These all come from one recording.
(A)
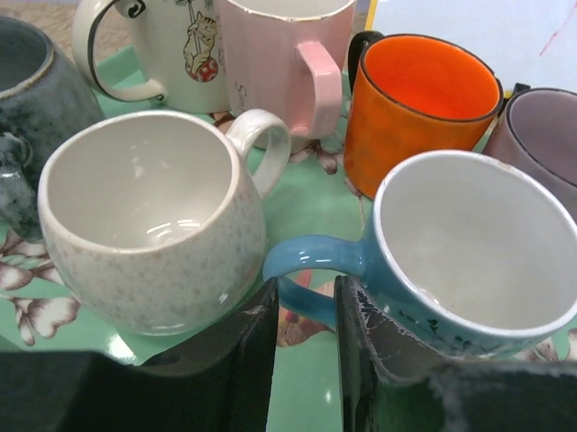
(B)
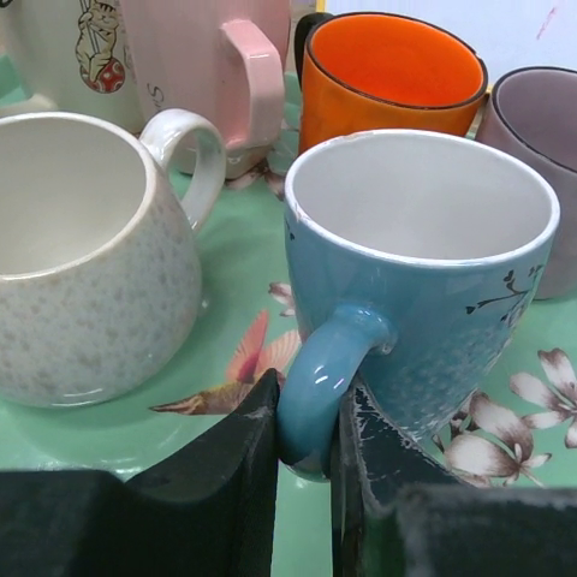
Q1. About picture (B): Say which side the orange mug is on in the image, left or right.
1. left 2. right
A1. 2

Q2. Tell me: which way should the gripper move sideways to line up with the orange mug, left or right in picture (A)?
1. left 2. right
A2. 2

